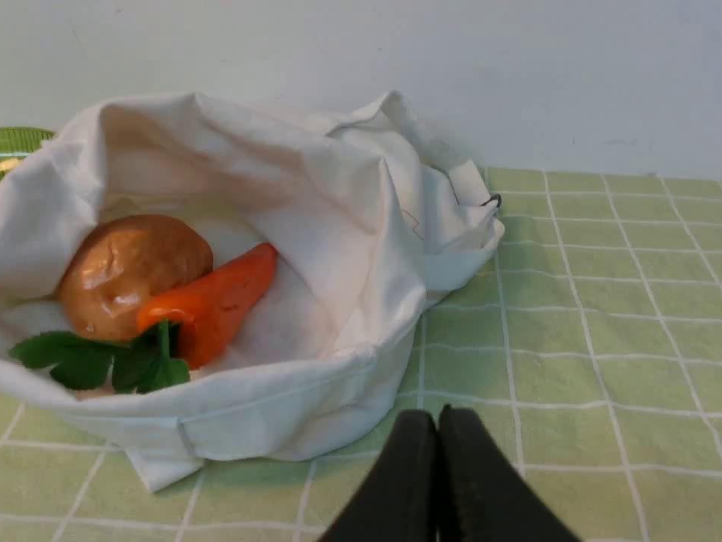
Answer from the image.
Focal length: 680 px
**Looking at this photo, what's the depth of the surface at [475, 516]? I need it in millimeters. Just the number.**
80

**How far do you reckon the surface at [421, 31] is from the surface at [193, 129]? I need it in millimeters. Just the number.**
242

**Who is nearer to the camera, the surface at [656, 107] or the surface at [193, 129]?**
surface at [193, 129]

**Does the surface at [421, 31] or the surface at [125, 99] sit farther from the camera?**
surface at [421, 31]

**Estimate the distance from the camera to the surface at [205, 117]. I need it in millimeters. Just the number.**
350

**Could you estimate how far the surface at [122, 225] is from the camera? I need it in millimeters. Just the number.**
353

